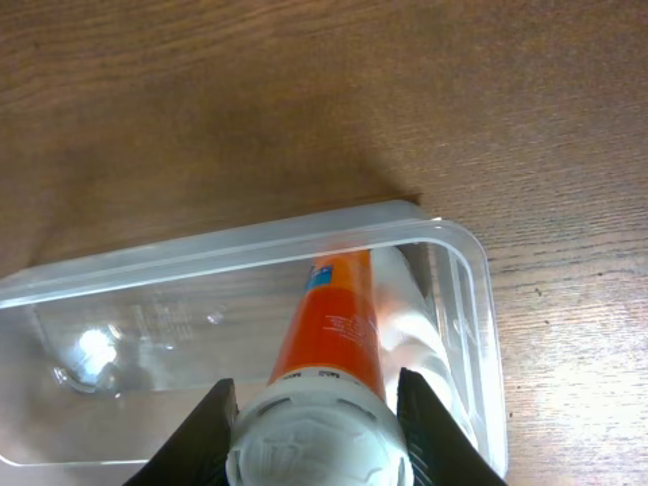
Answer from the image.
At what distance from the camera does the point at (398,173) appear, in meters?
About 0.259 m
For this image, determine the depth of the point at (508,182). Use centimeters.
About 25.5 cm
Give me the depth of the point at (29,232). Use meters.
About 0.292 m
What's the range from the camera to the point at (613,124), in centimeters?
About 24.2 cm
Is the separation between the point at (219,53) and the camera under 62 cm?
Yes
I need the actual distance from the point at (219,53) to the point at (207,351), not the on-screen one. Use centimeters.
About 19.7 cm
